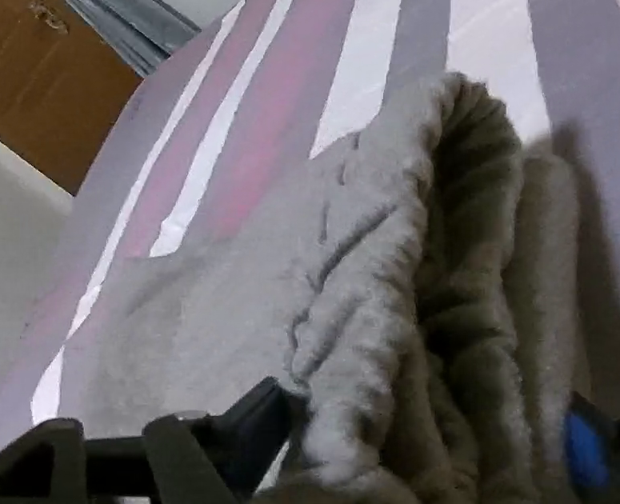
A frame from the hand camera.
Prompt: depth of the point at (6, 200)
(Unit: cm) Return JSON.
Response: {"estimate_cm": 246.9}

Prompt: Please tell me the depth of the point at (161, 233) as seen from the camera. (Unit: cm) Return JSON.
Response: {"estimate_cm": 57.7}

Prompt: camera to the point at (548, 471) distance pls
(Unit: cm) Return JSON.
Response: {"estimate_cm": 12.6}

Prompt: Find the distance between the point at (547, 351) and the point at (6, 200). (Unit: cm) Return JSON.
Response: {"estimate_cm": 275.8}

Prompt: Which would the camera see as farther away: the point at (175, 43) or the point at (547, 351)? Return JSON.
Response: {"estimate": "point at (175, 43)"}

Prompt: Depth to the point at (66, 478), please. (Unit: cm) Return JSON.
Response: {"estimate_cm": 7.6}

